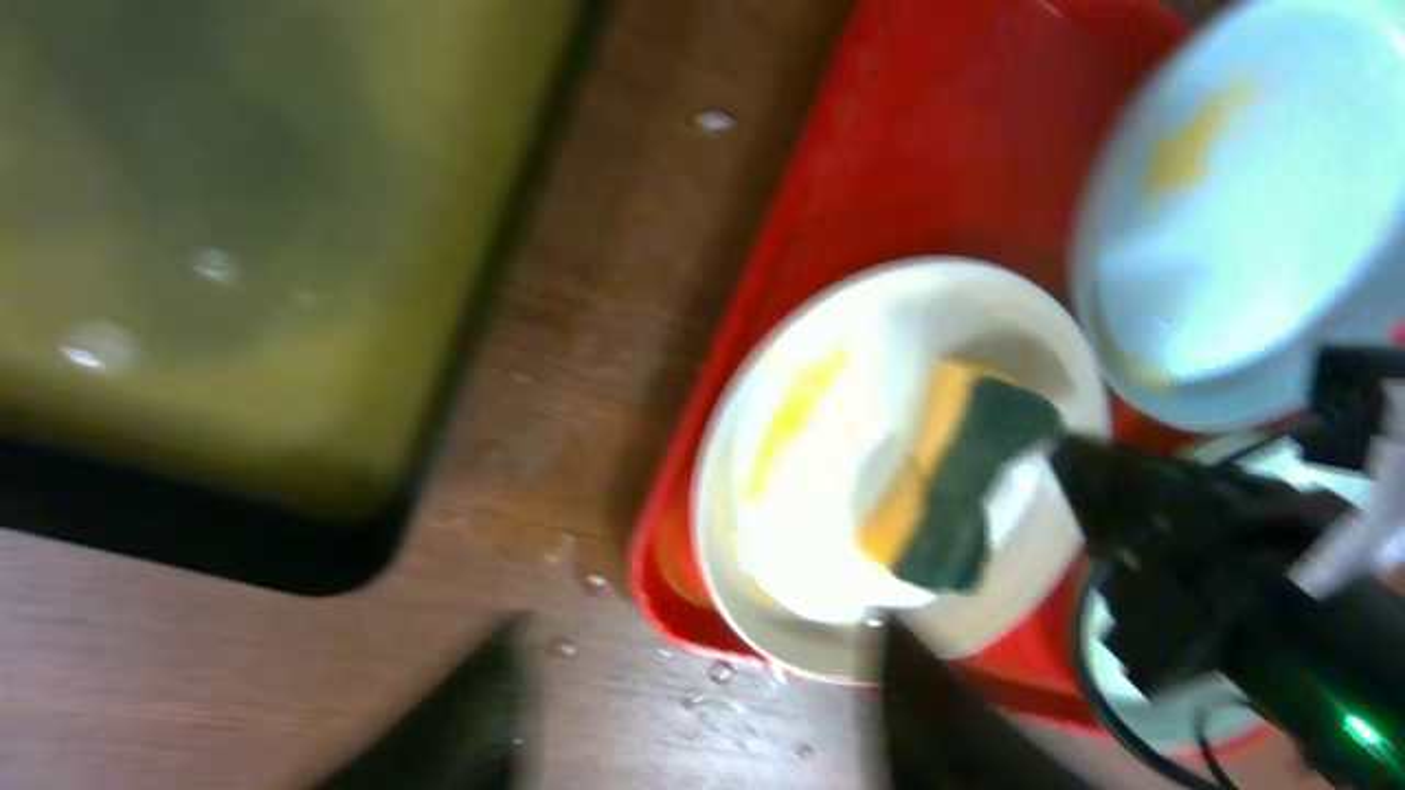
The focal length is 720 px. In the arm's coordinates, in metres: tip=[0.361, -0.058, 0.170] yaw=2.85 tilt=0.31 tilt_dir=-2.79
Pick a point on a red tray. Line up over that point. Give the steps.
Red tray: at (978, 88)
Spot straight below the gripper: (580, 361)
Offset right in the picture ≈ 0.154 m
Offset up in the picture ≈ 0.100 m
Picture right, in the arm's axes = (cos(yaw), sin(yaw)) = (cos(2.85), sin(2.85)) = (-0.958, 0.287)
Picture up, in the arm's axes = (-sin(yaw), cos(yaw)) = (-0.287, -0.958)
Move = offset right * picture right + offset up * picture up = 0.154 * (-0.958, 0.287) + 0.100 * (-0.287, -0.958) = (-0.176, -0.052) m
Target = tip + move = (0.361, -0.058) + (-0.176, -0.052) = (0.185, -0.110) m
Distance to move = sqrt((-0.176)^2 + (-0.052)^2) = 0.184 m
Lined up to begin with (within 0.02 m)? 0.184 >= 0.02, so no
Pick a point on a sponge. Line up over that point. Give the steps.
Sponge: at (988, 418)
Spot straight below the gripper: (580, 361)
Offset right in the picture ≈ 0.154 m
Offset up in the picture ≈ -0.023 m
Picture right, in the arm's axes = (cos(yaw), sin(yaw)) = (cos(2.85), sin(2.85)) = (-0.958, 0.287)
Picture up, in the arm's axes = (-sin(yaw), cos(yaw)) = (-0.287, -0.958)
Move = offset right * picture right + offset up * picture up = 0.154 * (-0.958, 0.287) + (-0.023) * (-0.287, -0.958) = (-0.141, 0.066) m
Target = tip + move = (0.361, -0.058) + (-0.141, 0.066) = (0.220, 0.008) m
Distance to move = sqrt((-0.141)^2 + 0.066^2) = 0.156 m
Lined up to begin with (within 0.02 m)? 0.156 >= 0.02, so no
